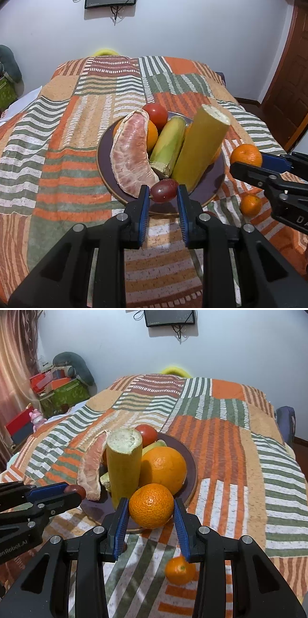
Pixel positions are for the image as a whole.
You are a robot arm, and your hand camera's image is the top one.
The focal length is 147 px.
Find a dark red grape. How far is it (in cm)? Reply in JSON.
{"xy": [164, 190], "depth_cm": 12.1}
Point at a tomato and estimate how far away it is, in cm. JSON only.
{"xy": [155, 114], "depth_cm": 22.7}
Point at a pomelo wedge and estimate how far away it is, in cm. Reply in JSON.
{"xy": [132, 156], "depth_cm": 15.9}
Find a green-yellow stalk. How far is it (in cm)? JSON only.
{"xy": [170, 144], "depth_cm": 19.3}
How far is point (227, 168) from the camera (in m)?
0.23
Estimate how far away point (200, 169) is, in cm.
15.7
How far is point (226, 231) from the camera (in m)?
0.06
